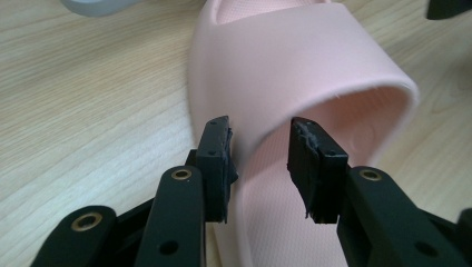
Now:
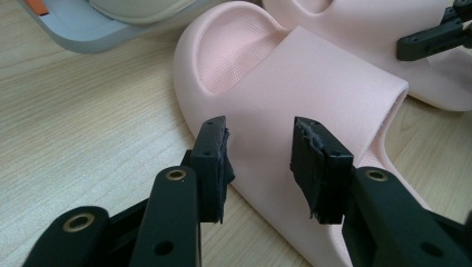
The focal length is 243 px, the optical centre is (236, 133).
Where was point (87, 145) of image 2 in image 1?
[85, 104]
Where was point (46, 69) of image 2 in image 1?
[53, 30]
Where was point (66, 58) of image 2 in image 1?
[72, 20]
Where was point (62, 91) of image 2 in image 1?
[66, 52]
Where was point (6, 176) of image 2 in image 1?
[11, 127]
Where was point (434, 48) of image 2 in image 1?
moved
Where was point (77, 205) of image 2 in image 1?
[71, 159]
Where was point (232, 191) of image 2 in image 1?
hidden
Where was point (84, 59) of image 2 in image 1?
[89, 22]
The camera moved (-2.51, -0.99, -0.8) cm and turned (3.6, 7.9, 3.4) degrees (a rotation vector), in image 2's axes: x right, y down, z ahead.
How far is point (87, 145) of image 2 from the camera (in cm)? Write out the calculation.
In image 1: (85, 104)
Lens distortion: small
Without the rotation = (85, 104) rotated by (-3.6, -7.9, -3.4) degrees = (34, 128)
Shift in x = 34 - 87 = -53 px
Pixels from centre = 34 - 236 = -202 px
Depth = (focal length × move right - pixels from centre × move ahead) / shift = (243 × (-2.51) - (-202) × (-0.8)) / (-53) = (-609.93 - 161.6) / (-53) = -771.53 / (-53) = 14.6 cm
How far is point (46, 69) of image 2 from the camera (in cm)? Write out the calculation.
In image 1: (53, 30)
Lens distortion: small
Without the rotation = (53, 30) rotated by (-3.6, -7.9, -3.4) degrees = (-7, 49)
Shift in x = -7 - 46 = -53 px
Pixels from centre = -7 - 236 = -243 px
Depth = (focal length × move right - pixels from centre × move ahead) / shift = (243 × (-2.51) - (-243) × (-0.8)) / (-53) = (-609.93 - 194.4) / (-53) = -804.33 / (-53) = 15.2 cm
